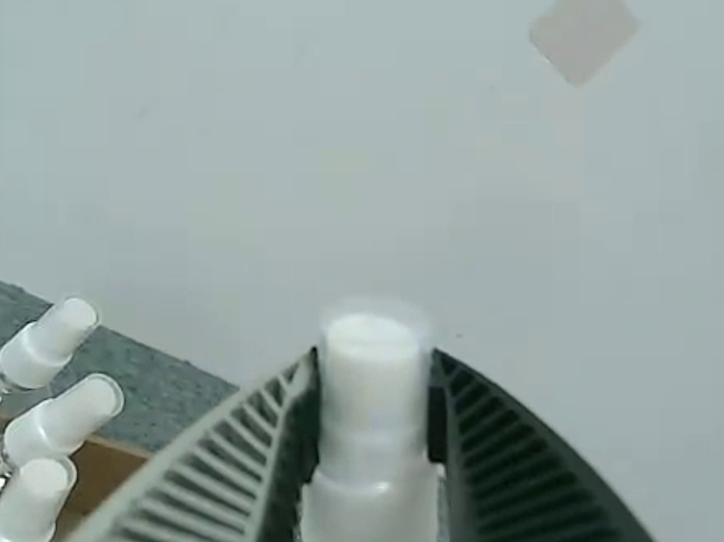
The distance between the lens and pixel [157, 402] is 46.1 centimeters.
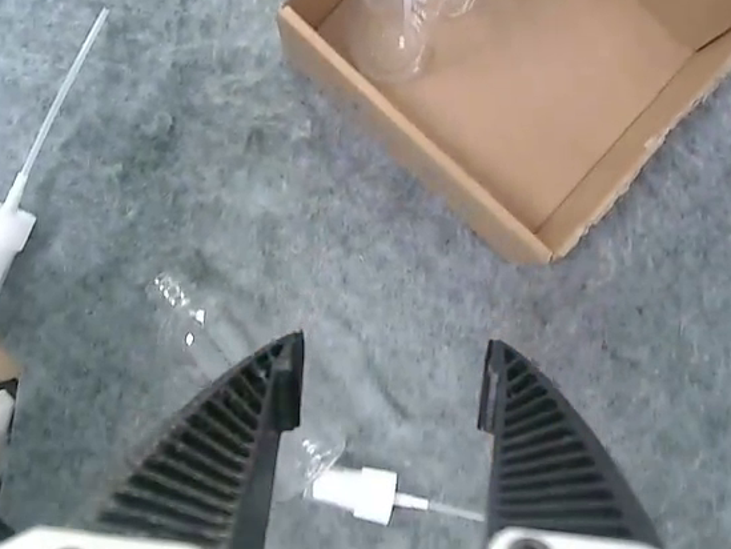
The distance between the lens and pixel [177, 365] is 29.1 centimeters.
